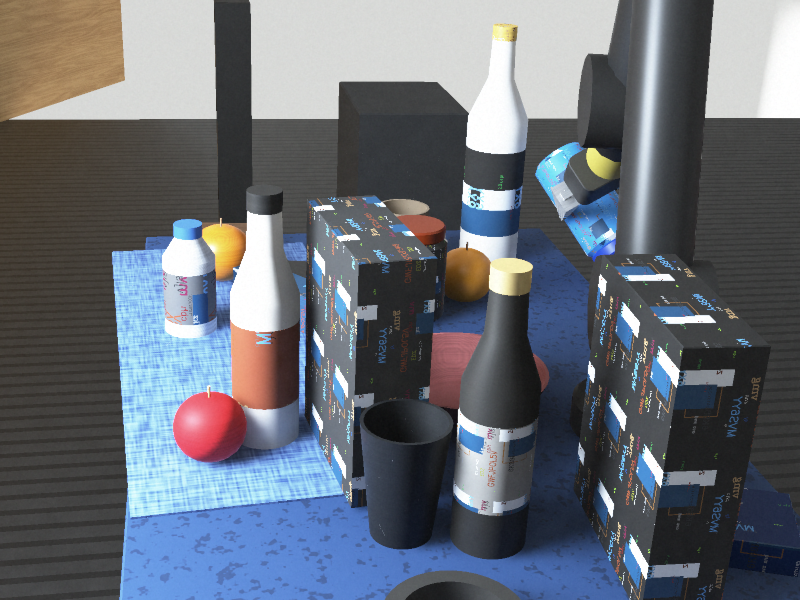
Measured point to point, pixel (571, 471) and the bottle near (266, 327) are 29.6 cm apart.
The box near (362, 324) appears at a camera distance of 83.0 cm.
From pixel (75, 51) to the box near (362, 324) it is 540.3 cm.
